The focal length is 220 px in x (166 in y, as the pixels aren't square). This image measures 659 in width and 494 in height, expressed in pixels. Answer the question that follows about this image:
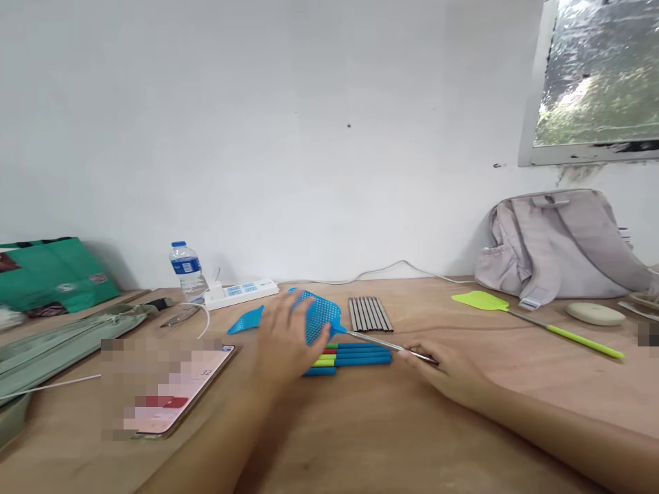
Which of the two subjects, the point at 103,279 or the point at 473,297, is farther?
the point at 103,279

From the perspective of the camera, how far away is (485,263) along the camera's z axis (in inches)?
22.51

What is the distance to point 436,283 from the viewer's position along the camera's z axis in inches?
26.06

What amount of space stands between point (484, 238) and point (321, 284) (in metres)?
0.553

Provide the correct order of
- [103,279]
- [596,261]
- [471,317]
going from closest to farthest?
[471,317] < [596,261] < [103,279]

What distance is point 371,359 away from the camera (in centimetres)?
35.0

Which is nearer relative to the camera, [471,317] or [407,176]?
[471,317]

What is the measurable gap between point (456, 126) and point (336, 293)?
69.5 cm

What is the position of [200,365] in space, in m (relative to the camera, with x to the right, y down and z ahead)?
(-0.215, 0.263, 0.373)

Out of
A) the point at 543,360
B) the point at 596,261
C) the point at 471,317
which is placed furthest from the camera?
the point at 596,261

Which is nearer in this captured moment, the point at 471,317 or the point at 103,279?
the point at 471,317

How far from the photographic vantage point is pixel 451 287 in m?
0.622

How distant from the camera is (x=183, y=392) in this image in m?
0.319

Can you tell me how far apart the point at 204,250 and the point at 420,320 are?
716mm

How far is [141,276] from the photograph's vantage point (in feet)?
2.683

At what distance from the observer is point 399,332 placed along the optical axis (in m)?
0.425

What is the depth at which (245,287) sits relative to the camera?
67.3cm

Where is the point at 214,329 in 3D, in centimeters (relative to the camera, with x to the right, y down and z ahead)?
(-26.4, 25.1, 51.2)

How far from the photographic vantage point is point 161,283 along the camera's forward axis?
0.820m

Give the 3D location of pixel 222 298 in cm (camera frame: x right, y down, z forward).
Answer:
(-29.2, 18.7, 61.2)

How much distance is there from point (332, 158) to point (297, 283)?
51.7 centimetres

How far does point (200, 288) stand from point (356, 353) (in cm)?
53.2

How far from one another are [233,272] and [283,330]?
561 millimetres
